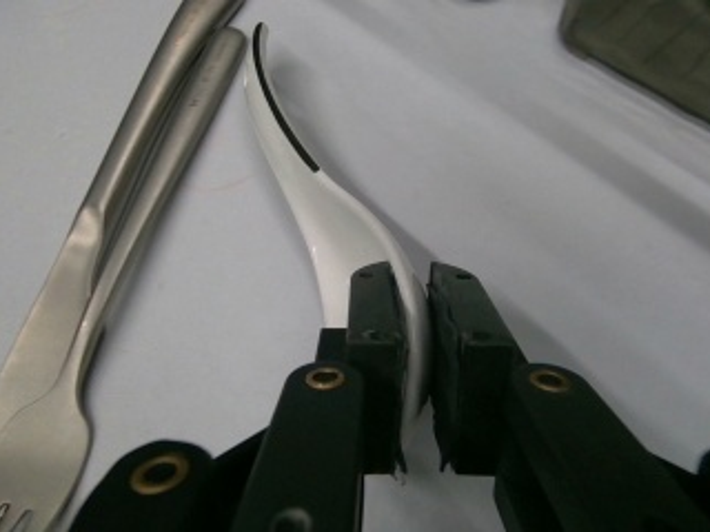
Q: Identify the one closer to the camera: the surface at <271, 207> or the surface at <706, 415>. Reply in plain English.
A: The surface at <706, 415> is closer to the camera.
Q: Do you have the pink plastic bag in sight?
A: No
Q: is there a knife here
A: Yes
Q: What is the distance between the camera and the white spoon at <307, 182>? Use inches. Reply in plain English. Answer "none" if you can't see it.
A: Its depth is about 4.2 inches.
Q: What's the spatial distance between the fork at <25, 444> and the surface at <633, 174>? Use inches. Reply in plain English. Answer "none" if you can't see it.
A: About 6.7 inches.
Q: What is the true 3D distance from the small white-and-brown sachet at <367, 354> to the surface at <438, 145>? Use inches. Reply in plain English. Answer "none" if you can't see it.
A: none
